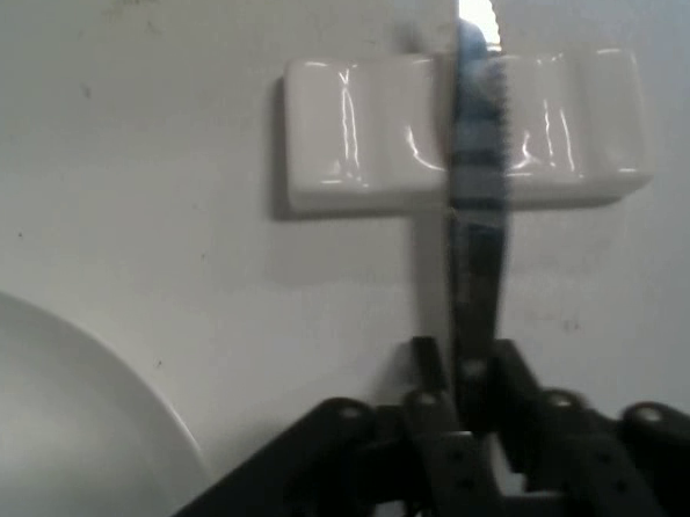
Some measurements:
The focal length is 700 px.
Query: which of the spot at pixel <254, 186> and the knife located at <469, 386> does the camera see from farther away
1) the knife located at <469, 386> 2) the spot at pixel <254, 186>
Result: 2
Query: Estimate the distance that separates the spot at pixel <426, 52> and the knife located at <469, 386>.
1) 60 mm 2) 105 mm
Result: 2
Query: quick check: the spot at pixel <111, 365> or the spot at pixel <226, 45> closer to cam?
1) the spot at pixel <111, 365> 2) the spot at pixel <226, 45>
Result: 1
